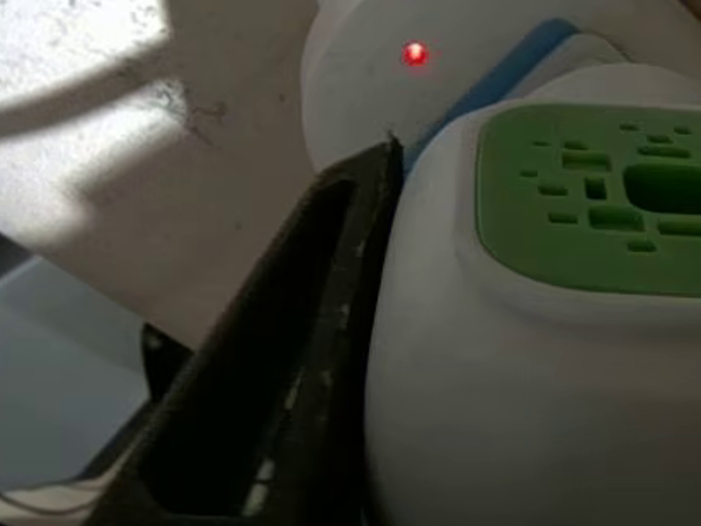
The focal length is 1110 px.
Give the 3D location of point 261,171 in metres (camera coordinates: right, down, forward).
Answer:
(-0.014, -0.016, 0.193)

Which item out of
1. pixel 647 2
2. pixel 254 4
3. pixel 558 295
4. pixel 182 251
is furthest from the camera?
pixel 182 251

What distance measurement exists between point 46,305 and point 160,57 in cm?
66.7

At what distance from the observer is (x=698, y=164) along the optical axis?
0.296 feet

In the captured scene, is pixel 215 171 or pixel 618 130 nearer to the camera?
pixel 618 130

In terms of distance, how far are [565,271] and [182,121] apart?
0.389 ft

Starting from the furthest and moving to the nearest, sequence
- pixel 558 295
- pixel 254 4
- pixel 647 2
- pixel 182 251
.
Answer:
1. pixel 182 251
2. pixel 254 4
3. pixel 647 2
4. pixel 558 295

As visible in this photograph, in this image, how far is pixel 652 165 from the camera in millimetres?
90

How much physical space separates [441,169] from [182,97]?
99 millimetres

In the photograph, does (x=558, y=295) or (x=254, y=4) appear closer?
(x=558, y=295)

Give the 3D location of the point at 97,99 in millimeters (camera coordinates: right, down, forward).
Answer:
(-40, -27, 189)

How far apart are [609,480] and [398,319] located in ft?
0.067

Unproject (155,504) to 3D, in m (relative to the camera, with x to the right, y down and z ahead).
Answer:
(-0.013, 0.017, 0.082)

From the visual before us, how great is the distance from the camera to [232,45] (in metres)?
0.180

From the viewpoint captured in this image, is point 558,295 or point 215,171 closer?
point 558,295

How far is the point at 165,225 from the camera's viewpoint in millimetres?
202

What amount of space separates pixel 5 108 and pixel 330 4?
0.062m

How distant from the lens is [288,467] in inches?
3.25

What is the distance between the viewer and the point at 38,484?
95.7 cm

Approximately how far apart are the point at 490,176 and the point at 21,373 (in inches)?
32.42

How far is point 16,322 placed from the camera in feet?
2.744

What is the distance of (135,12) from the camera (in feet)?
0.586

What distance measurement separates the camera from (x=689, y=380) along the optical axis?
7.4 centimetres
